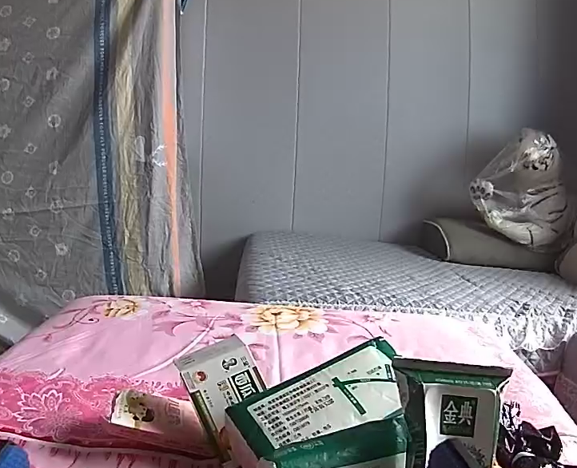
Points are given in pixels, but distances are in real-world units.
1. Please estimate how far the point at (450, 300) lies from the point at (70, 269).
4.0 feet
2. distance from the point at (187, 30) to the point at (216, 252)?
3.2 feet
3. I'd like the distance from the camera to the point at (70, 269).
5.0 feet
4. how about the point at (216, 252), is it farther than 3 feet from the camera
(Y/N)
Y
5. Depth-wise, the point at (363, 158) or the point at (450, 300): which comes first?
the point at (450, 300)
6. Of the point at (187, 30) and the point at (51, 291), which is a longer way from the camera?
the point at (187, 30)
